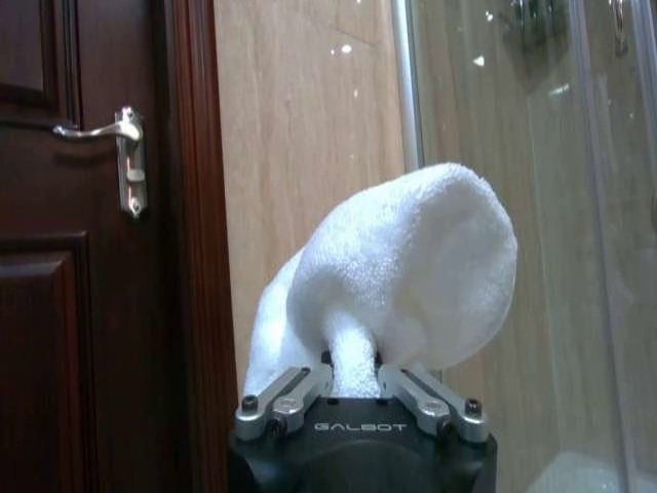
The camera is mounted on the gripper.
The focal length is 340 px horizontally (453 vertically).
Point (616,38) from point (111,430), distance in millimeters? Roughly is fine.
989 mm
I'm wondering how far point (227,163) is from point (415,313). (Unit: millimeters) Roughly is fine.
491 mm
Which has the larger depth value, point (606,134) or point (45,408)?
point (606,134)
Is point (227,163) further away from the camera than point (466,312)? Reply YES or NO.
YES
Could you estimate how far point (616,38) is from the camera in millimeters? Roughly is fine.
577 mm
